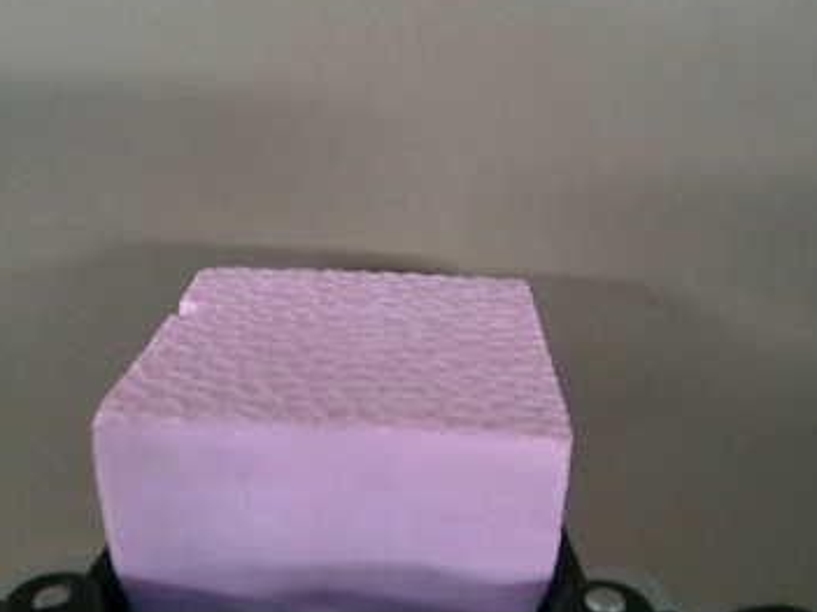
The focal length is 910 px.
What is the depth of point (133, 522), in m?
0.12
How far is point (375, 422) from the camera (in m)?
0.12
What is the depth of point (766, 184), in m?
0.19
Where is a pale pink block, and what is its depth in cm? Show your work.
Location: (334, 447)
Edges: (103, 508), (562, 508)
Apparent span = 562 - 103 = 459 px
Physical span ≈ 5.9 cm
Depth = focal length × physical span / apparent span = 910 × 5.9 / 459 = 11.7 cm
